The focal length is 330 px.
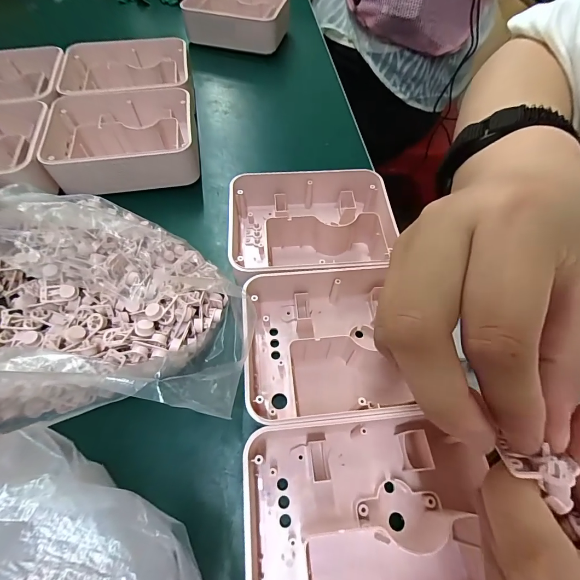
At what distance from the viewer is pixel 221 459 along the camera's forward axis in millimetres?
209

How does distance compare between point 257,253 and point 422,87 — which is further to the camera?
point 422,87

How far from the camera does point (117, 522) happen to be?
11.6 cm

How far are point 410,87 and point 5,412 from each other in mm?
758

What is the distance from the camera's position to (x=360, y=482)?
200 mm

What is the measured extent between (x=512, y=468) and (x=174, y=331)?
19.4 centimetres

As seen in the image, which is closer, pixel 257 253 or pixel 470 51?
pixel 257 253

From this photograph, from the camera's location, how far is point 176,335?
22.3cm

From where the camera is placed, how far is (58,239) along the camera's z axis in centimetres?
24.4

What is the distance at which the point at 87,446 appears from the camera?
20.4 cm

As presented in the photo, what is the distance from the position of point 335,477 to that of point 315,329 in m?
0.10

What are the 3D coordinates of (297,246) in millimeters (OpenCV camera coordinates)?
(6, -38, 284)

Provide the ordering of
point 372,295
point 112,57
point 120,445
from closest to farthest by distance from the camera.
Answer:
point 120,445 → point 372,295 → point 112,57

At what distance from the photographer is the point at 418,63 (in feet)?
2.00

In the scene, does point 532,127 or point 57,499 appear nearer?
point 57,499

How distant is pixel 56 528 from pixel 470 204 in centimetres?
17.0

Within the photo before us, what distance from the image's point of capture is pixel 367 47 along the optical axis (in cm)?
60.6

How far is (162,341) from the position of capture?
0.21m

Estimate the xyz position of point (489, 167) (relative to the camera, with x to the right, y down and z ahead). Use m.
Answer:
(0.097, -0.059, 0.160)

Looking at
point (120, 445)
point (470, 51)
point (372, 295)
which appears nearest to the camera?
point (120, 445)

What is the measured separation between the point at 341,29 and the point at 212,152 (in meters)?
0.49

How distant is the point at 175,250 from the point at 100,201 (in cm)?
6.9

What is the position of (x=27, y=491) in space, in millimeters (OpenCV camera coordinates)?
(-88, 67, 110)
